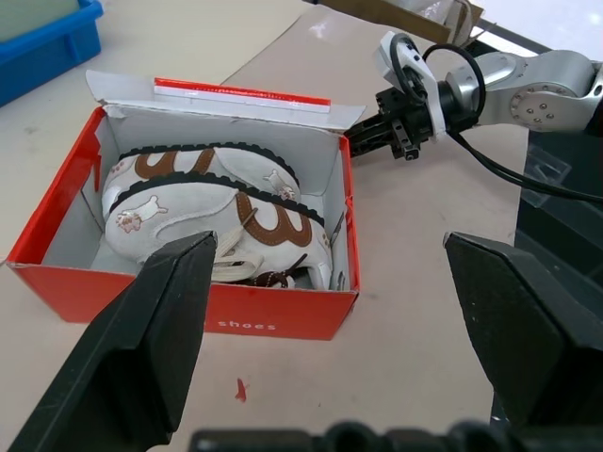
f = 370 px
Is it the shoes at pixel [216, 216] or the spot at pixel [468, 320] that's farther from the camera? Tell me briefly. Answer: The shoes at pixel [216, 216] is the more distant one.
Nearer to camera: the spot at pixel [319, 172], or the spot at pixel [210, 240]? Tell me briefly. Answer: That would be the spot at pixel [210, 240].
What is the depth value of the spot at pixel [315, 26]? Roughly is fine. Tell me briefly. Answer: Looks like 59 centimeters.
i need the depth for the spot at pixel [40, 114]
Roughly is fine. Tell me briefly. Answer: That's 39 centimeters.
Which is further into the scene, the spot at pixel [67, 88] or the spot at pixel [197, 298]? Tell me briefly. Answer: That would be the spot at pixel [67, 88].
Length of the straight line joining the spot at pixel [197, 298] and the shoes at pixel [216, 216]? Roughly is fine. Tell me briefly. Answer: 16 centimeters or so.
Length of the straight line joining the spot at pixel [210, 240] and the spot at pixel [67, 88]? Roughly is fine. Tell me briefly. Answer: Best guess: 44 centimeters.
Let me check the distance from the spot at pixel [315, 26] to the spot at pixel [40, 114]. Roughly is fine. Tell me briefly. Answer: Around 41 centimeters.
